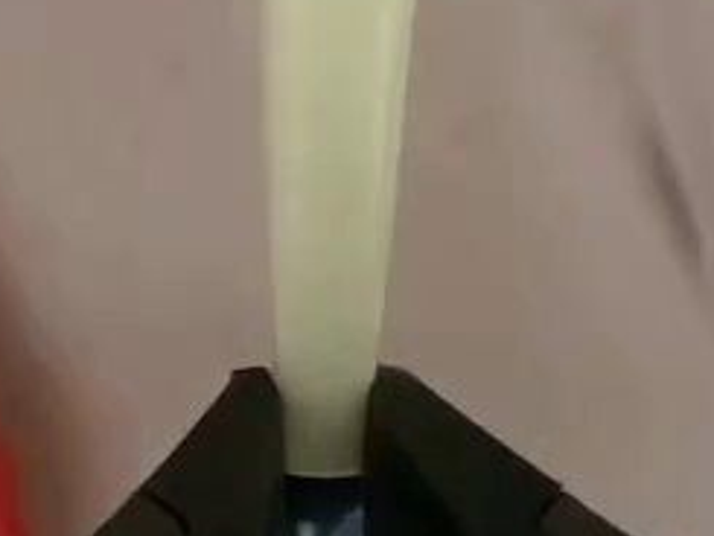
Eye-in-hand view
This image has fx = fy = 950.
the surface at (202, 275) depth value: 16.3 centimeters
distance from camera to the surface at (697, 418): 15.9 centimeters
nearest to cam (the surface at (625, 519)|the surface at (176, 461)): The surface at (176, 461)
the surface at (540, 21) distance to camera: 15.8 centimeters
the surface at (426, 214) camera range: 16.0 centimeters
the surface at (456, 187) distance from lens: 16.0 centimeters
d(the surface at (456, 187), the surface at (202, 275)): 4.5 centimeters
